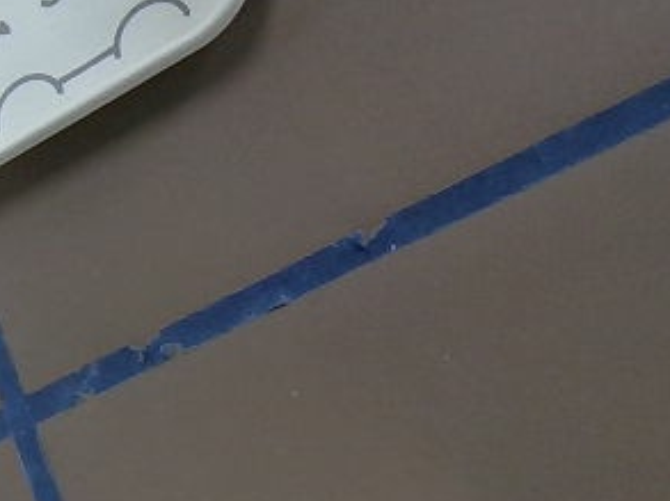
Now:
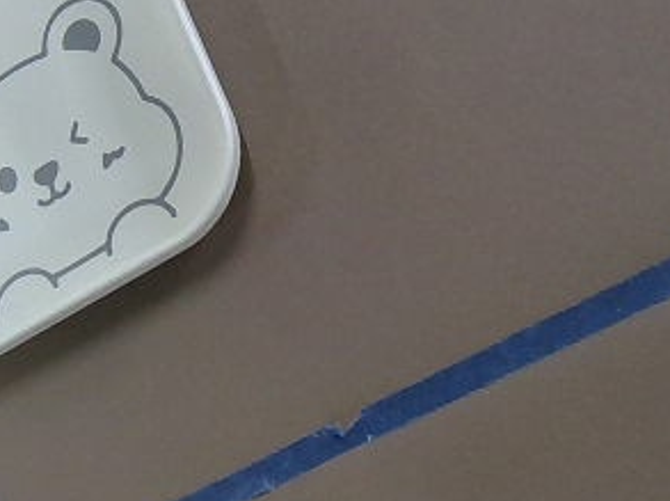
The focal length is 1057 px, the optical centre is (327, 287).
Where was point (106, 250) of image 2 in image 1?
[114, 53]
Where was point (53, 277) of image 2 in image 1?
[57, 83]
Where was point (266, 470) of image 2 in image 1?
[283, 282]
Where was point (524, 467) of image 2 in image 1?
[557, 276]
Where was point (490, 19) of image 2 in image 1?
out of view
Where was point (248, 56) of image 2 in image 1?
out of view
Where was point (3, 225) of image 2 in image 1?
[4, 28]
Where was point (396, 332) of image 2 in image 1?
[424, 136]
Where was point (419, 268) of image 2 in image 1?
[451, 68]
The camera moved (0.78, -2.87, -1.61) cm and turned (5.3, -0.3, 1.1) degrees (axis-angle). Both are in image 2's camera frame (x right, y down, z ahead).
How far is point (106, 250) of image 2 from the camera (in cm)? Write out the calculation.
Same point in image 1: (114, 53)
Lens distortion: small
Without the rotation = (114, 53) rotated by (-5.3, 0.3, -1.1) degrees = (120, 158)
Parallax in y = 158 - 250 = -92 px
Pixels from centre = 158 - 287 = -129 px
Depth = (focal length · move down - pixels from centre · move ahead) / parallax = (1057 · (-2.87) - (-129) · (-1.61)) / (-92) = (-3033.59 - 207.69) / (-92) = -3241.28 / (-92) = 35.2 cm
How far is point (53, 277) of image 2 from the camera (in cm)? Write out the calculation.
Same point in image 1: (57, 83)
Lens distortion: small
Without the rotation = (57, 83) rotated by (-5.3, 0.3, -1.1) degrees = (64, 188)
Parallax in y = 188 - 277 = -89 px
Pixels from centre = 188 - 287 = -99 px
Depth = (focal length · move down - pixels from centre · move ahead) / parallax = (1057 · (-2.87) - (-99) · (-1.61)) / (-89) = (-3033.59 - 159.39) / (-89) = -3192.98 / (-89) = 35.9 cm
